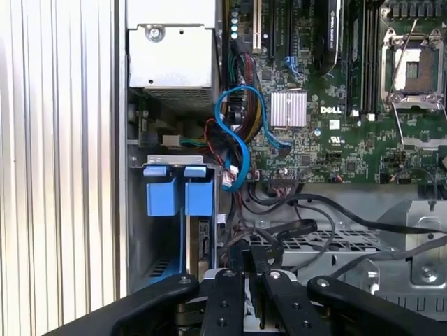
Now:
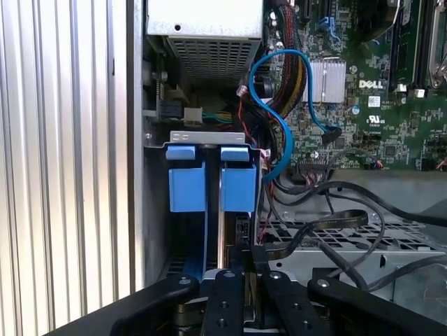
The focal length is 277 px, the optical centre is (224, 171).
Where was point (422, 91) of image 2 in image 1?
[373, 115]
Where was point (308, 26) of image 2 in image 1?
[275, 63]
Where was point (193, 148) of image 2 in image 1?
[164, 167]
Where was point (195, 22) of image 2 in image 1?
[164, 77]
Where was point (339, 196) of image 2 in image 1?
[306, 207]
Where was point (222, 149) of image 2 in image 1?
[186, 168]
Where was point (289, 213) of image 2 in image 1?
[265, 222]
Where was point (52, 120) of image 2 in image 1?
[65, 144]
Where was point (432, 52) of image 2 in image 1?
[382, 82]
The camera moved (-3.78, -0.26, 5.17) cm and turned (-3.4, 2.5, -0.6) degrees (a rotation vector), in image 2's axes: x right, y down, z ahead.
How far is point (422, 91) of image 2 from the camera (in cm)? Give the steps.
Match in image 1: (373, 115)
Lens distortion: small
With the camera's turn undone = (373, 115) rotated by (3.4, -2.5, 0.6) degrees = (360, 101)
Shift in x = 360 - 422 = -62 px
Pixels from centre = 360 - 224 = 136 px
Depth = (focal length × move right - pixels from centre × move ahead) / shift = (277 × (-3.78) - 136 × 5.17) / (-62) = (-1047.06 - 703.12) / (-62) = -1750.18 / (-62) = 28.2 cm
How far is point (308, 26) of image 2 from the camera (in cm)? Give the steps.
Match in image 1: (275, 63)
Lens distortion: small
With the camera's turn undone = (275, 63) rotated by (3.4, -2.5, 0.6) degrees = (265, 45)
Shift in x = 265 - 308 = -43 px
Pixels from centre = 265 - 224 = 41 px
Depth = (focal length × move right - pixels from centre × move ahead) / shift = (277 × (-3.78) - 41 × 5.17) / (-43) = (-1047.06 - 211.97) / (-43) = -1259.03 / (-43) = 29.3 cm
